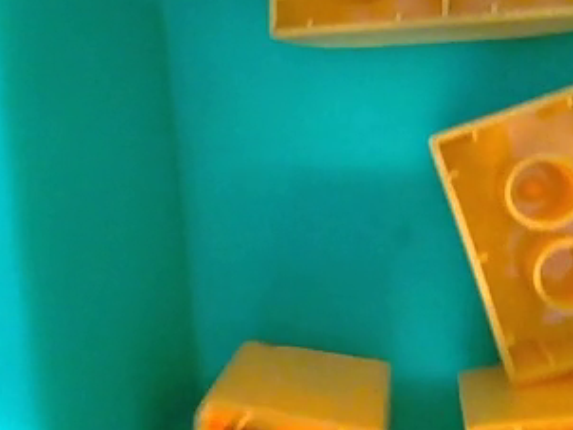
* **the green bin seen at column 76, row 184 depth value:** 121 mm
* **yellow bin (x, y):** Not in view
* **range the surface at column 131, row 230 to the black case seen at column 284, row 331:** Black case not visible
